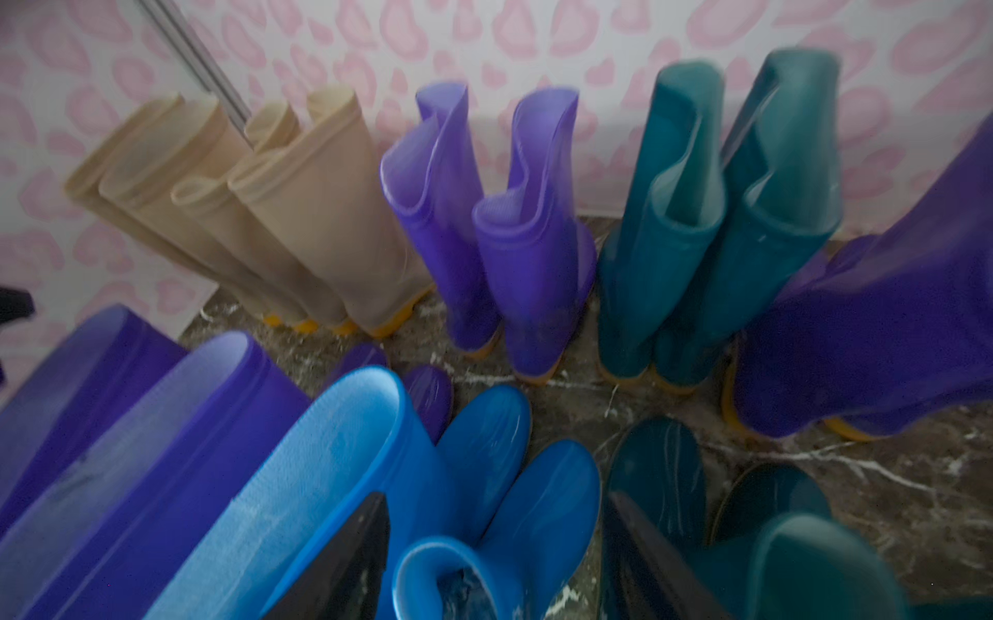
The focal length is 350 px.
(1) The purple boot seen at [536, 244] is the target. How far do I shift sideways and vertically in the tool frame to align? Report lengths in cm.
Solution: Move the gripper 2.5 cm to the right and 2.6 cm up.
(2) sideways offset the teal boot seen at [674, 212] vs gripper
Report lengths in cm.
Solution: Probably 10.5 cm to the right.
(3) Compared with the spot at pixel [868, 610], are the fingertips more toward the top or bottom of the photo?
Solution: The fingertips are nearer the top of the photo than the spot at pixel [868, 610].
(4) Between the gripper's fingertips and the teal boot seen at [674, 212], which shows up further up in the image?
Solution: The teal boot seen at [674, 212] is further up in the image.
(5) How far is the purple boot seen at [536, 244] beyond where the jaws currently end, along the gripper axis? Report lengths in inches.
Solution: Looks like 5.9 in.
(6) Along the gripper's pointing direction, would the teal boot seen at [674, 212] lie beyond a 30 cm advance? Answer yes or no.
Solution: no
